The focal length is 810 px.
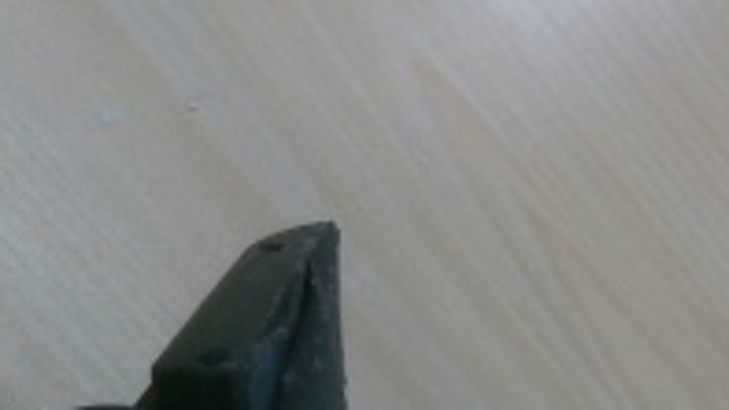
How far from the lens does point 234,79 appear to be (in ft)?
0.647

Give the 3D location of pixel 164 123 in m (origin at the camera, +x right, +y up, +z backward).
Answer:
(-0.043, 0.018, -0.185)

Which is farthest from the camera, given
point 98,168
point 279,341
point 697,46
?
point 697,46

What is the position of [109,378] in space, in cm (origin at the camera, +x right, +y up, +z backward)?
(-4.8, -3.3, -16.1)

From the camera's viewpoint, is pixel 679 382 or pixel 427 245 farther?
pixel 679 382

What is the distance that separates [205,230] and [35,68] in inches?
1.85

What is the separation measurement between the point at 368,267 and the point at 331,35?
0.064 metres

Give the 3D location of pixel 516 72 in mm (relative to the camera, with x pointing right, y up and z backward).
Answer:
(47, 41, -247)

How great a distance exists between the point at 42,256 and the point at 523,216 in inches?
4.90

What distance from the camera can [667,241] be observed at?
255 mm

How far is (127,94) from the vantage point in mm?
183

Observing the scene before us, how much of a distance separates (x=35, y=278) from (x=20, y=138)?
0.094 feet

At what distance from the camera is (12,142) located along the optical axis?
168 mm

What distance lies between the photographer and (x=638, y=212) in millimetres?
253

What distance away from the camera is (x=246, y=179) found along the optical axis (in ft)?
0.622

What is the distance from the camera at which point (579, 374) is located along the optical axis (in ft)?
0.712

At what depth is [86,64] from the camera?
18.1 cm

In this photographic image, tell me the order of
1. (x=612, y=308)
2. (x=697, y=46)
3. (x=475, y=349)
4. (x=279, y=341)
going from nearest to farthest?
(x=279, y=341) < (x=475, y=349) < (x=612, y=308) < (x=697, y=46)

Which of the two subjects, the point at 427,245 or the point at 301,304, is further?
the point at 427,245

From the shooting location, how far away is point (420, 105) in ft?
0.731

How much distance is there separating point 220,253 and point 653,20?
7.78 inches

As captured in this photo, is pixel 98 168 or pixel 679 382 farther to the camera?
pixel 679 382

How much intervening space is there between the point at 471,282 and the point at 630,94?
10.7cm
